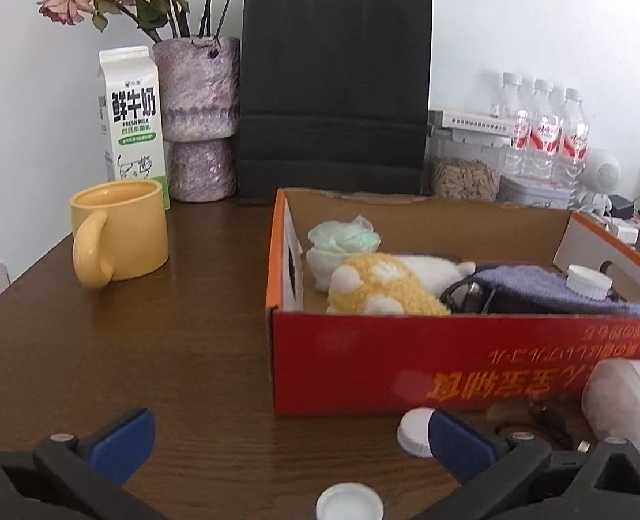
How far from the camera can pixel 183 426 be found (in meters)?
0.220

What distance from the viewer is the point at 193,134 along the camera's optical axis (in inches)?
21.82

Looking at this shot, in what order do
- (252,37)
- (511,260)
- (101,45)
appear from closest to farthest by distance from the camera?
(511,260)
(252,37)
(101,45)

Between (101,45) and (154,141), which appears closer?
(154,141)

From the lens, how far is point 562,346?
8.62 inches

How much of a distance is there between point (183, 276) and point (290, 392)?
0.684 ft

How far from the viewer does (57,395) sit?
0.231 metres

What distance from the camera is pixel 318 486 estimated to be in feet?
0.622

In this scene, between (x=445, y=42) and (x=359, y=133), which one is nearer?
(x=359, y=133)

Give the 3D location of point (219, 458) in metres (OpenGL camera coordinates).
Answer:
(-0.052, -0.102, -0.202)

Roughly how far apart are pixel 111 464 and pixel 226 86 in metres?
0.549

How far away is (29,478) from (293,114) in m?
0.551

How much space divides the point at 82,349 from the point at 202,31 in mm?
439

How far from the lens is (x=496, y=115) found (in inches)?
25.08

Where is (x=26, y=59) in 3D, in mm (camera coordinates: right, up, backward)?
(-524, 389, -593)

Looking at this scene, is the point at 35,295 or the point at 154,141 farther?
the point at 154,141

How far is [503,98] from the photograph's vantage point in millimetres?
631

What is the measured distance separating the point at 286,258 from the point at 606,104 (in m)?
0.725

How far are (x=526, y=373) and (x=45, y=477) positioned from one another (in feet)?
0.791

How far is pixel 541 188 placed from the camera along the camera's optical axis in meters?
0.577

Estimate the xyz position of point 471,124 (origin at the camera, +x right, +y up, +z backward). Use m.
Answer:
(0.191, 0.173, -0.503)

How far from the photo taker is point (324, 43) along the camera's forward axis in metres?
0.527

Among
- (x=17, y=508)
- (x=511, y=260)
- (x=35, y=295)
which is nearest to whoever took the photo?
(x=17, y=508)
